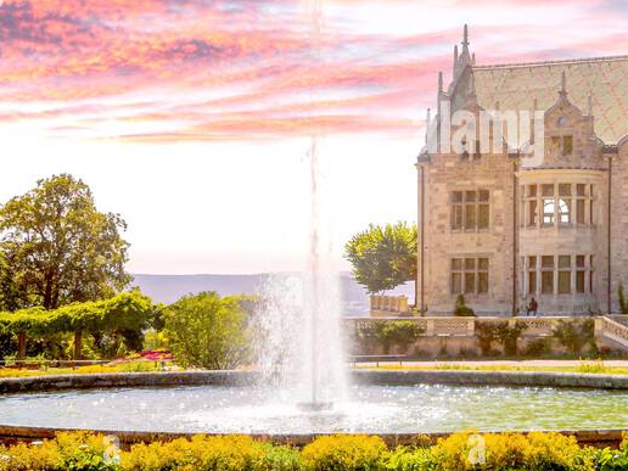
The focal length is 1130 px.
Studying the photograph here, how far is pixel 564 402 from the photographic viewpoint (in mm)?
25761

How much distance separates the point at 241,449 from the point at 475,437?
3.38 meters

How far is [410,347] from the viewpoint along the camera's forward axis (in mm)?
46910

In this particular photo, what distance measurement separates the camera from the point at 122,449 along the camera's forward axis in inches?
702

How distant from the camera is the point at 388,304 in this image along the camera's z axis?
58.3 metres

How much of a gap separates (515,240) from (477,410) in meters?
32.4

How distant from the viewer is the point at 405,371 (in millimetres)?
30974

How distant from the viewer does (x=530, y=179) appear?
181ft

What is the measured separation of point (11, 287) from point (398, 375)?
47.8m

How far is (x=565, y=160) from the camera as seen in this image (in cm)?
5486

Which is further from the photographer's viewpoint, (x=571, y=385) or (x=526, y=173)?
(x=526, y=173)

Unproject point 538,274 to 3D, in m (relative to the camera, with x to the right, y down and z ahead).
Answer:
(11.06, 1.94, 54.88)

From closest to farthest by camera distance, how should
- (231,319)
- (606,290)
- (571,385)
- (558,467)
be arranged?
(558,467) → (571,385) → (231,319) → (606,290)

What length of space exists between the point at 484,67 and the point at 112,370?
34.9 m

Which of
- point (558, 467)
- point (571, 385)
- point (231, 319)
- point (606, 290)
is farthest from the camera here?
point (606, 290)

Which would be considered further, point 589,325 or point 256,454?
point 589,325

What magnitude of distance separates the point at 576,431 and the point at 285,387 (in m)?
13.7

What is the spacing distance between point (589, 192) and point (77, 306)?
24.5m

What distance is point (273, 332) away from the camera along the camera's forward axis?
39268 millimetres

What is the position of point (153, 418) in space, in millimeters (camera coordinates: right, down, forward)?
(-3186, 3702, 23864)

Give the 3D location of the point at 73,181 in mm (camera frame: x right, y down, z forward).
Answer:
(-15307, -3525, 75950)

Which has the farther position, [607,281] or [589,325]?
[607,281]

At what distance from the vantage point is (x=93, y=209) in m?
76.6
